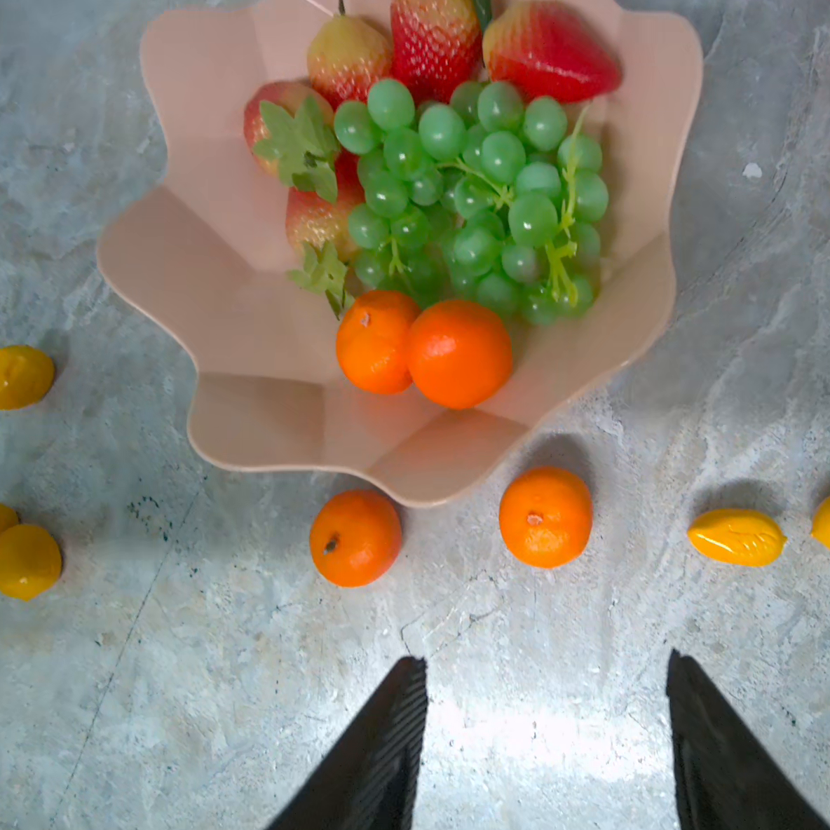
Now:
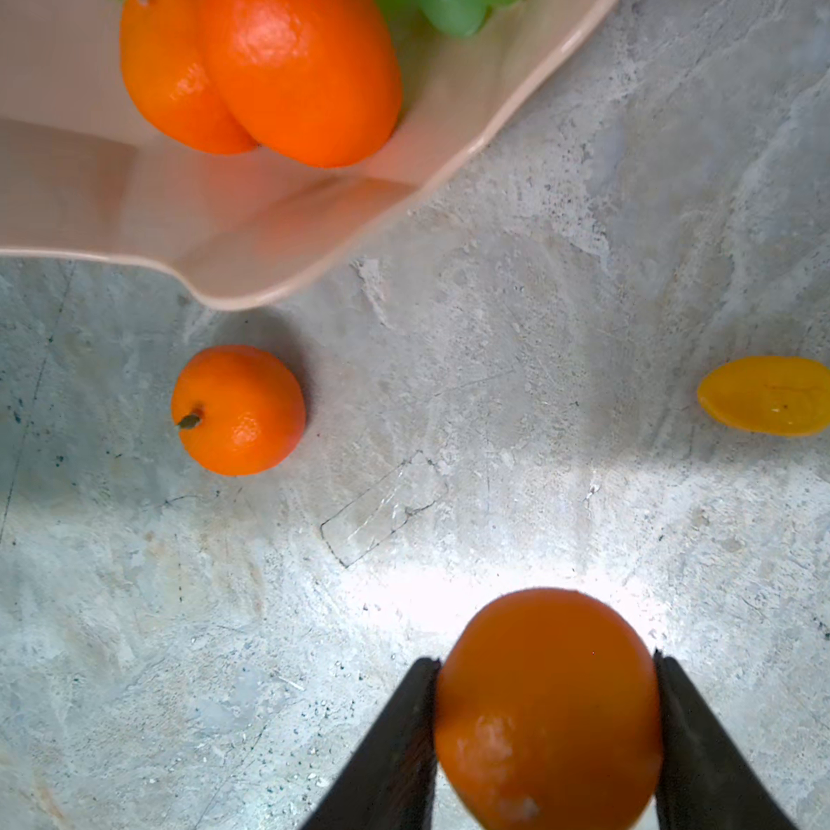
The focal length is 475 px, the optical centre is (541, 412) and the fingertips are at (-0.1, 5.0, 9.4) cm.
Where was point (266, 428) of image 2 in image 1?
[379, 552]
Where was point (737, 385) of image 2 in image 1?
[714, 528]
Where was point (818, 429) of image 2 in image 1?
[771, 561]
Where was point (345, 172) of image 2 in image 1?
[473, 410]
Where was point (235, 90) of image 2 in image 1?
[419, 371]
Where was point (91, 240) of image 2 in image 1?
[308, 455]
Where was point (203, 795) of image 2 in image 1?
out of view
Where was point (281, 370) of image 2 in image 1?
[390, 509]
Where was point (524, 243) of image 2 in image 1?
[565, 424]
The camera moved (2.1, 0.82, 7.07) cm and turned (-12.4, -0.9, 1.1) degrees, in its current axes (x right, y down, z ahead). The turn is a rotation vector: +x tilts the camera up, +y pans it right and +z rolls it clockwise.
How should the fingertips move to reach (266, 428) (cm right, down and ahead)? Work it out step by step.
Match in image 1: (379, 552)
Lens distortion: small
With the camera's turn undone = (379, 552) rotated by (12.4, 0.9, -1.1) degrees = (395, 448)
Shift in x = 395 - 266 = 129 px
Pixels from centre = 395 - 541 = -146 px
Depth = (focal length · move right - pixels from centre · move ahead) / shift = (475 · 2.1 - (-146) · 7.07) / 129 = (997.5 - (-1032.22)) / 129 = 2029.72 / 129 = 15.7 cm
Right of the camera = (x - centre x) · depth / focal length = (266 - 541) · 15.7 / 475 = -9.1 cm
Down from the camera = (y - centre y) · depth / focal length = (428 - 412) · 15.7 / 475 = 0.5 cm
From the fingertips = (right, down, depth) - fingertips = (-9.1, 0.5, 15.7) - (-0.1, 5.0, 9.4) = (-9.0, -4.5, 6.3) cm
Would the fingertips close on that exact spot? no
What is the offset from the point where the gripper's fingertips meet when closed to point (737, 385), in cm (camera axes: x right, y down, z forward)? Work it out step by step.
Match in image 1: (714, 528)
Lens distortion: small, but non-square pixels can throw off triangulation
Depth ≈ 13.5 cm
Right of the camera = (x - centre x) · depth / focal length = (737 - 541) · 13.5 / 475 = 5.6 cm
Down from the camera = (y - centre y) · depth / focal length = (385 - 412) · 13.5 / 475 = -0.8 cm
From the fingertips = (right, down, depth) - fingertips = (5.6, -0.8, 13.5) - (-0.1, 5.0, 9.4) = (5.7, -5.8, 4.1) cm
Would the fingertips close on that exact spot? no
